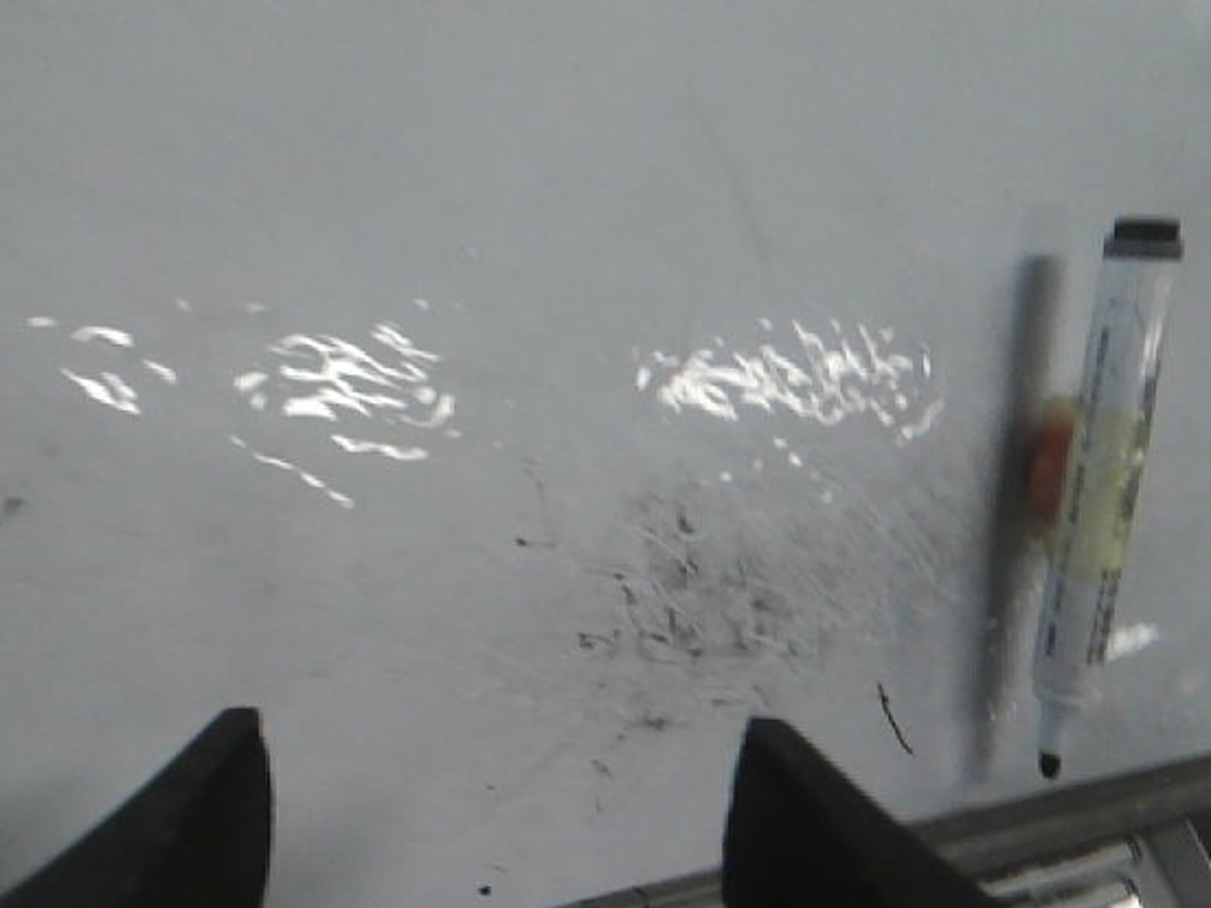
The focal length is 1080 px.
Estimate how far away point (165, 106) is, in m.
0.168
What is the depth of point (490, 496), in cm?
20.6
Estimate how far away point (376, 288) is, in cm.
18.8
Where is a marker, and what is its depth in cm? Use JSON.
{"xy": [1139, 251], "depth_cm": 24.3}
